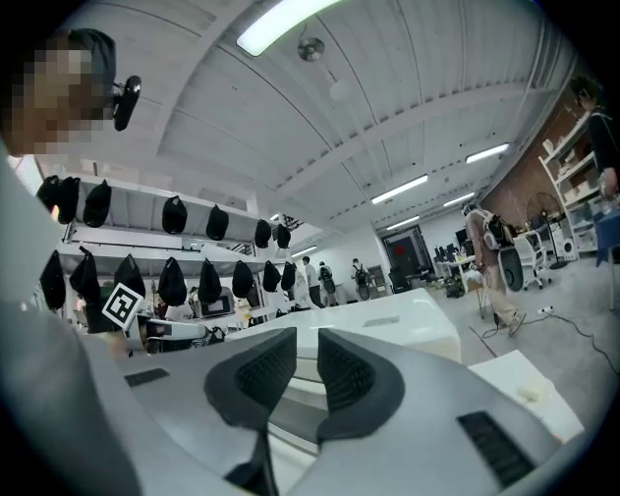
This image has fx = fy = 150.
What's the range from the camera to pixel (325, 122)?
5 ft.
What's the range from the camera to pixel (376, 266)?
14 ft.
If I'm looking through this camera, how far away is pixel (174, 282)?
2 ft.
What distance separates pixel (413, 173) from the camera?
9 ft.
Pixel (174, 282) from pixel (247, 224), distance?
3 ft.
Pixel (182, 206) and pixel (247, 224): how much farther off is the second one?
2 ft.
